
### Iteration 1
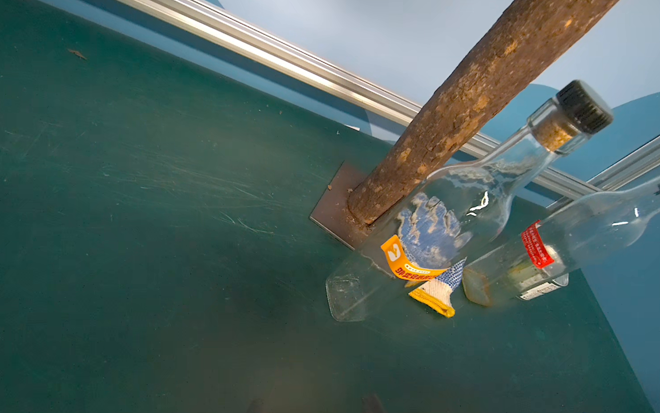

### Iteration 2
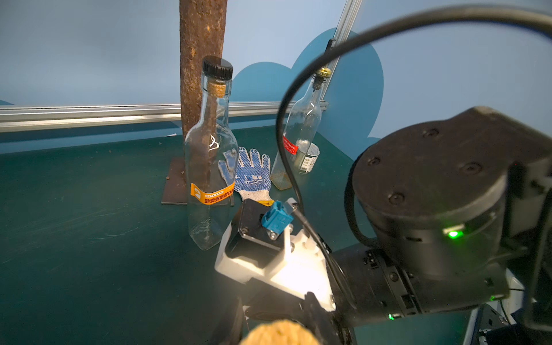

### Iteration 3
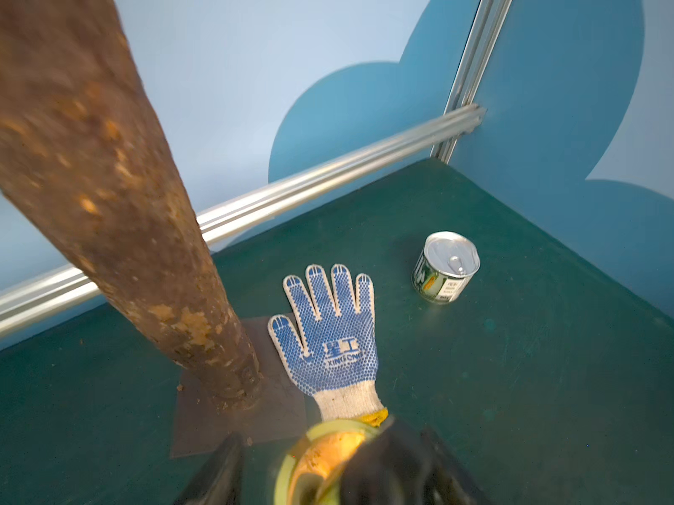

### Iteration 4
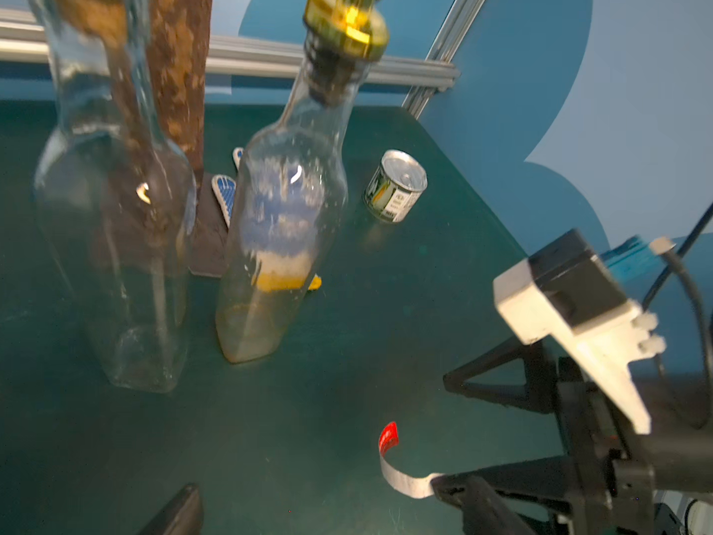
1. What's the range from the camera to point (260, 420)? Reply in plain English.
Approximately 0.278 m.
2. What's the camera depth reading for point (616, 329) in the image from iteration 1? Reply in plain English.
Maybe 0.596 m.
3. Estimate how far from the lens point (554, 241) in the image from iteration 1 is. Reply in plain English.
The depth is 0.359 m.
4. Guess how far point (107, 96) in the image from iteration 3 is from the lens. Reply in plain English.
Around 0.079 m.
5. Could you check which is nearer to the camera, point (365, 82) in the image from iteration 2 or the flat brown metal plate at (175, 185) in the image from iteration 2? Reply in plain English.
That's the flat brown metal plate at (175, 185) in the image from iteration 2.
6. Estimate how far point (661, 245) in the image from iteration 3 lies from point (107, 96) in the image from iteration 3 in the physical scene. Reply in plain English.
I get 0.628 m.
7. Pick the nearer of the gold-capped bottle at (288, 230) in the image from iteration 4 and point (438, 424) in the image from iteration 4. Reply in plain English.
Looks like the gold-capped bottle at (288, 230) in the image from iteration 4.
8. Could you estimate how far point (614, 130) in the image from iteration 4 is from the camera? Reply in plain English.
The depth is 0.540 m.
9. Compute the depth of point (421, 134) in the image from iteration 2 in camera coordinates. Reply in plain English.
I'd estimate 0.096 m.
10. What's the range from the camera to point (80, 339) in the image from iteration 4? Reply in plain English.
That's 0.253 m.
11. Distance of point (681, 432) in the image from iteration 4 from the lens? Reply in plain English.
Maybe 0.171 m.
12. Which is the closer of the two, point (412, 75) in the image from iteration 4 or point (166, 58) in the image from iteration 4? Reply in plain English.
Point (166, 58) in the image from iteration 4 is nearer the lens.
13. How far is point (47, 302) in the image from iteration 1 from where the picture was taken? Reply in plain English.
That's 0.219 m.
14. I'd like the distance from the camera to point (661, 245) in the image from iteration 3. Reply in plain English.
0.419 m.
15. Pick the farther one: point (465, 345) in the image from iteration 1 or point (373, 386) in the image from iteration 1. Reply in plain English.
That would be point (465, 345) in the image from iteration 1.
